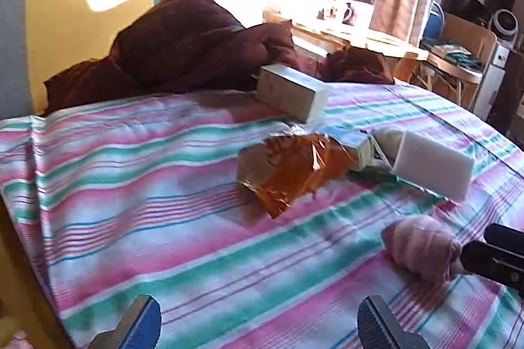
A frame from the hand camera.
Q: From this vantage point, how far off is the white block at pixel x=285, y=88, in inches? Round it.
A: It's about 17 in away.
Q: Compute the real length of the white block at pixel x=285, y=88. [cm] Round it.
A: Approximately 10 cm.
